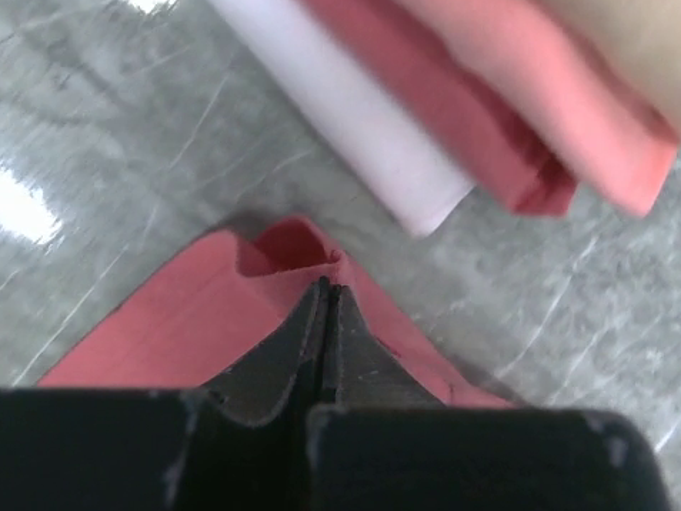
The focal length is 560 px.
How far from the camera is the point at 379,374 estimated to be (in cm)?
8.8

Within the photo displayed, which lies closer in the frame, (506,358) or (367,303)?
(367,303)

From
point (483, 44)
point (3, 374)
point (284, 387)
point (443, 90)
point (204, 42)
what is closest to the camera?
point (284, 387)

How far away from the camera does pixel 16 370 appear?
0.648 ft

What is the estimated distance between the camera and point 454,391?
250 mm

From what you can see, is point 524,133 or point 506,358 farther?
point 506,358

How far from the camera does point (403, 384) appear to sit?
83 mm

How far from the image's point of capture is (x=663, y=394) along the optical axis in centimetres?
29.3

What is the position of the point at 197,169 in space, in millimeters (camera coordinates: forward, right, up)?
(190, -48, 29)

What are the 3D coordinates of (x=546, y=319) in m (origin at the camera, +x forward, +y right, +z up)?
(0.253, 0.094, -0.029)

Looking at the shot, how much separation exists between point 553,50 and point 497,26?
15 mm

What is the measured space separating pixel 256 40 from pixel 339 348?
0.10m

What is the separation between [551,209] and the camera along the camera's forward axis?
7.28 inches

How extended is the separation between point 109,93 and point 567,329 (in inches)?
8.47

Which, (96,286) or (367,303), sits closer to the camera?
(96,286)

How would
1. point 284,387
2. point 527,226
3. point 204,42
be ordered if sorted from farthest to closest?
1. point 527,226
2. point 204,42
3. point 284,387

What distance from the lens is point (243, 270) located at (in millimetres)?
198

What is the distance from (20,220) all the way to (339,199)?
106 mm

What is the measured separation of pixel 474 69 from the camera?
5.23 inches

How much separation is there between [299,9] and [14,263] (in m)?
0.12

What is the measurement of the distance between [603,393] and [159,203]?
23.1 cm

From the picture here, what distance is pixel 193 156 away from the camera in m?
0.19

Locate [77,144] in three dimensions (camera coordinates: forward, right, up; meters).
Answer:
(0.177, -0.083, 0.035)
